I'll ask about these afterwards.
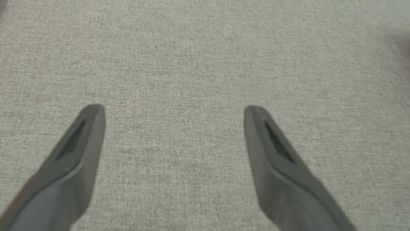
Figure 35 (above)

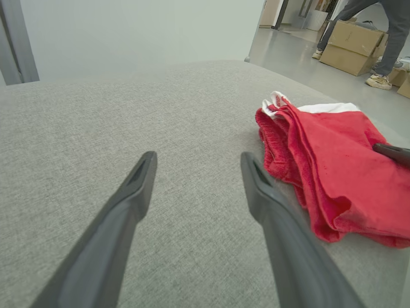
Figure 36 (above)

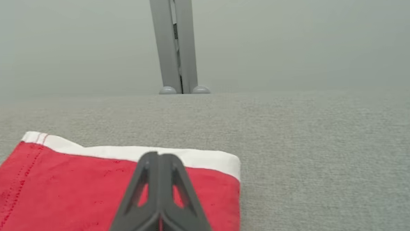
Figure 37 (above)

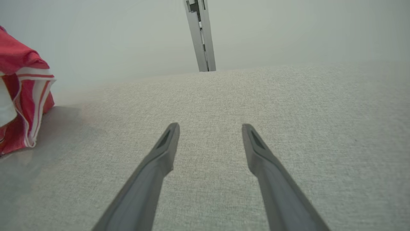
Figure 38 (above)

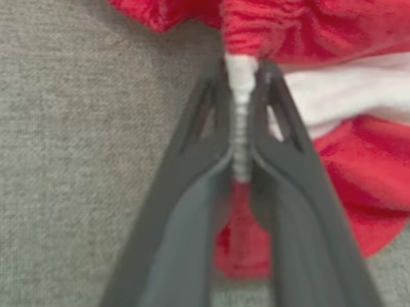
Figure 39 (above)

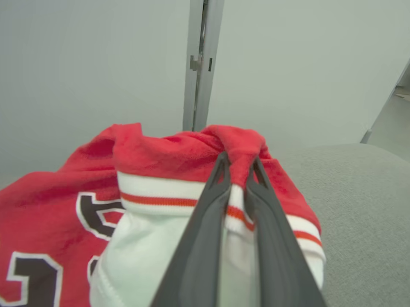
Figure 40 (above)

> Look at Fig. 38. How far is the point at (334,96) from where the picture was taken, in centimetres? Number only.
22
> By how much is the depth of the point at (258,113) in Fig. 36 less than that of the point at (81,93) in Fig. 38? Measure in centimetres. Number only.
16
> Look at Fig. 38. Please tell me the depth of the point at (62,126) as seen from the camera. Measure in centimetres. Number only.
29
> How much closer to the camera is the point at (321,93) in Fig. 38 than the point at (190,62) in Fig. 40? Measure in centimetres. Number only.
31
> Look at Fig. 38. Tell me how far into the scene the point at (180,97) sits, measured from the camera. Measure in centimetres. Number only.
29
